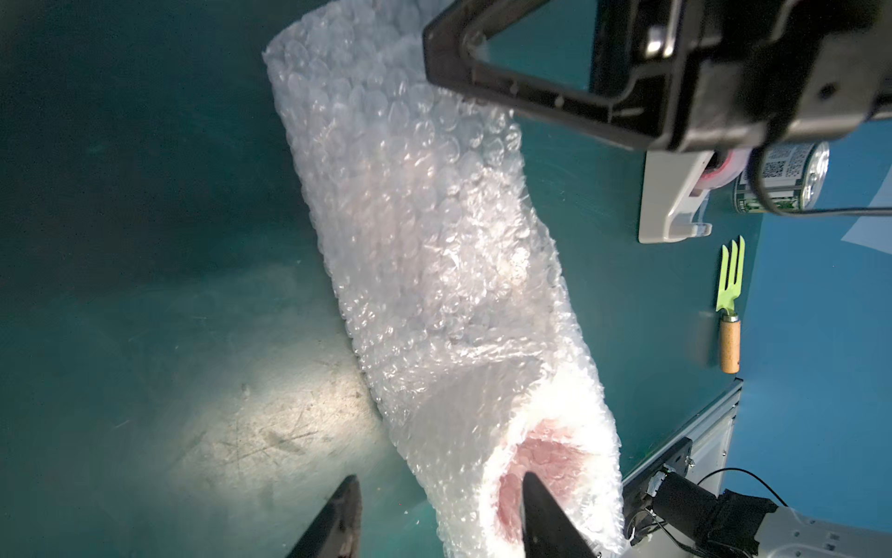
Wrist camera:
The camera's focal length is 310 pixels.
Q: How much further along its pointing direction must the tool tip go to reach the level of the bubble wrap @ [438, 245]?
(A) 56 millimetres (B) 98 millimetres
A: A
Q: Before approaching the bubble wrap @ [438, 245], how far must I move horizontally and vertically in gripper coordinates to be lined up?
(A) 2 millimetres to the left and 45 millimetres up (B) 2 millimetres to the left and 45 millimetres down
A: A
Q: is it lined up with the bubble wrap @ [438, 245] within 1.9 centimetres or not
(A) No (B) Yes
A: A
